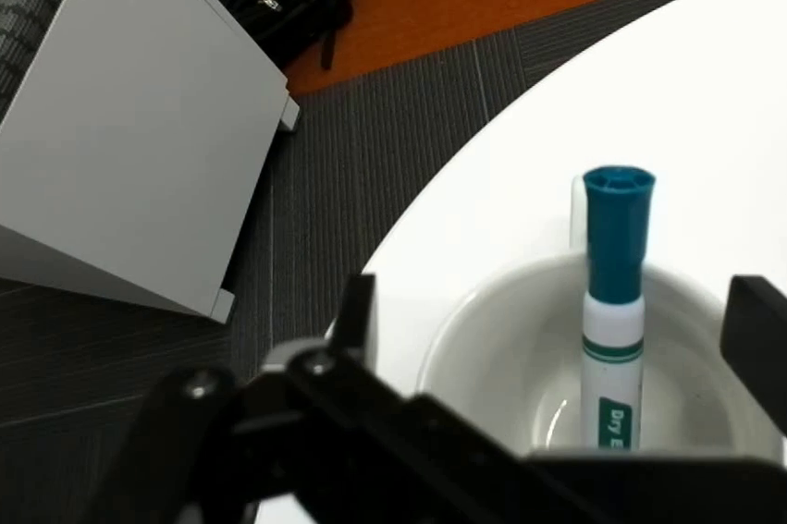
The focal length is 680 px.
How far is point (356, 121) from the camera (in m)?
1.257
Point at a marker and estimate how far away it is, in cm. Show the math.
Position in the image: (620, 186)
Opposite edges: (582, 307), (643, 308)
Span in pixels = sqrt((643 - 582)^2 + (308 - 307)^2) = 61 px
Physical span: about 1.6 cm
Distance = focal length * physical span / span in pixels = 680 * 1.6 / 61 = 17.8 cm
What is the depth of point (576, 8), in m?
1.199
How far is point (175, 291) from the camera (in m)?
1.051
